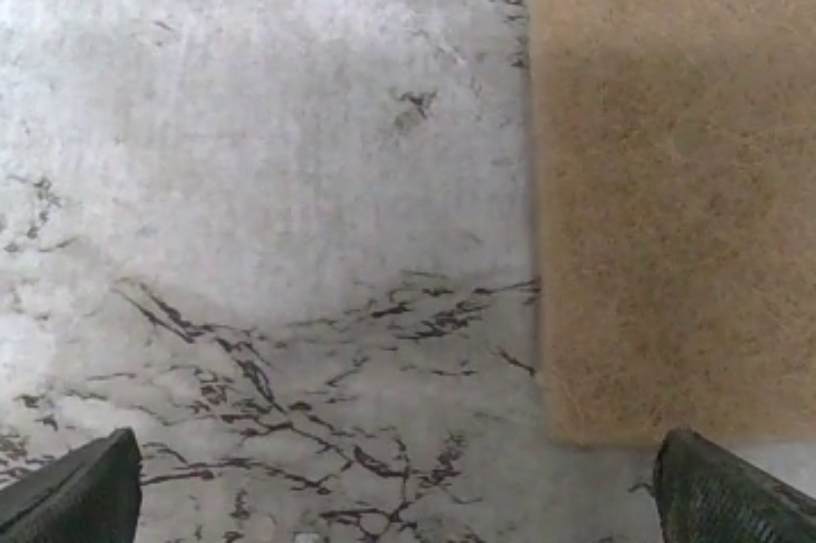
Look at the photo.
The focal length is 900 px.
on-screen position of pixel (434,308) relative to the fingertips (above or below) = above
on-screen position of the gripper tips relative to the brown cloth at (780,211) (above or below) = below
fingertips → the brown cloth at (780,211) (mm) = 99
